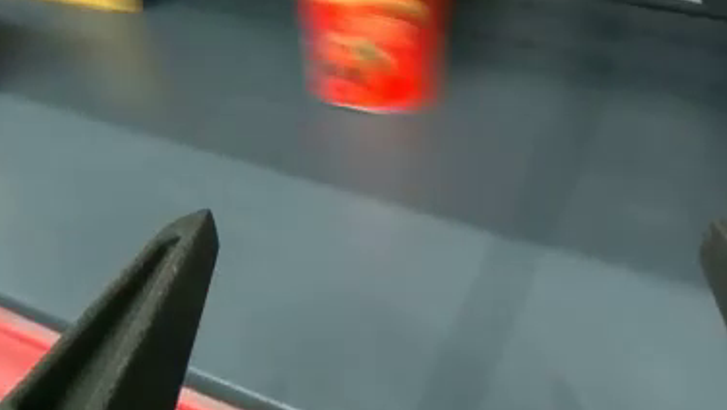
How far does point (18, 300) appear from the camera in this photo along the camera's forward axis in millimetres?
265

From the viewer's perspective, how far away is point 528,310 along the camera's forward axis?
0.242 meters

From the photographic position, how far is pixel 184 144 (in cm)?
34.4

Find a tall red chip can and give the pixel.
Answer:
(366, 2)

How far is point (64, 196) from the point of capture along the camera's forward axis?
315mm

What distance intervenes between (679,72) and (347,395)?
253 millimetres

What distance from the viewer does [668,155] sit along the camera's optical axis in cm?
31.3

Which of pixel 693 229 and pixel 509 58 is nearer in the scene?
pixel 693 229

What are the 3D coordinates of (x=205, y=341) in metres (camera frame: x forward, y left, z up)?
(0.242, 0.059, -0.052)

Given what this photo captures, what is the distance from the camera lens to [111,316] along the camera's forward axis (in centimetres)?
9.5

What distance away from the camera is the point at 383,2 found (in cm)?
30.3

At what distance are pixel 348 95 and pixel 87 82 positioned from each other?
0.163 meters

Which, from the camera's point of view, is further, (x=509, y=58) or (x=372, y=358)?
(x=509, y=58)

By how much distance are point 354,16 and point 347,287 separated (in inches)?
5.26

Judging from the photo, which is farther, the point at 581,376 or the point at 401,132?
the point at 401,132

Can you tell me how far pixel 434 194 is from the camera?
0.301 metres

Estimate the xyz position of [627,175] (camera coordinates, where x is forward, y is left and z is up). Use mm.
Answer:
(304, -130, 15)

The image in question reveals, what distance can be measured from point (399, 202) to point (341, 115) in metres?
0.080
